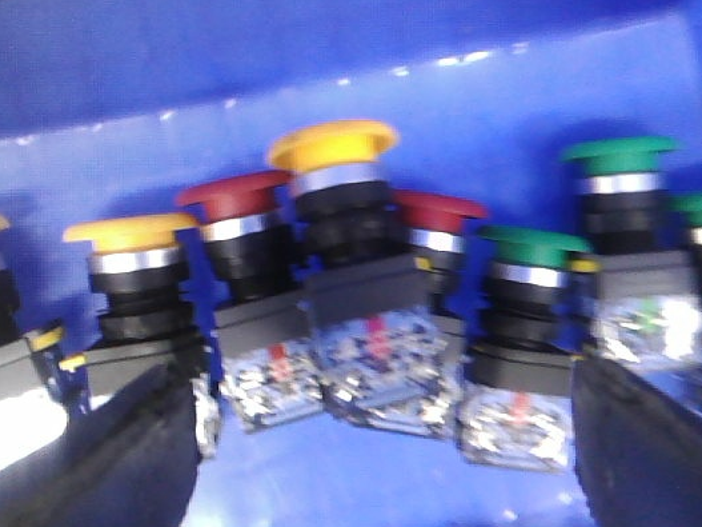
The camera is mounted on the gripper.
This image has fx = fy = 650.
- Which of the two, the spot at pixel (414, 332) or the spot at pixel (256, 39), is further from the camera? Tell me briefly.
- Farther: the spot at pixel (256, 39)
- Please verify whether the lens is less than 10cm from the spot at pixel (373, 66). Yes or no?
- no
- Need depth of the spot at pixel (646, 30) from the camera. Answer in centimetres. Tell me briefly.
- Somewhere near 25.1cm.
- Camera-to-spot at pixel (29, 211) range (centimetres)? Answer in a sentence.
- I'd say 22.4cm.
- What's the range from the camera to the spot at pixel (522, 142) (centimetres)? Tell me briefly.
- 24.3cm or so.
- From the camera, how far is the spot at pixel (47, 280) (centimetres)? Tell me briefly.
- Maybe 22.4cm.
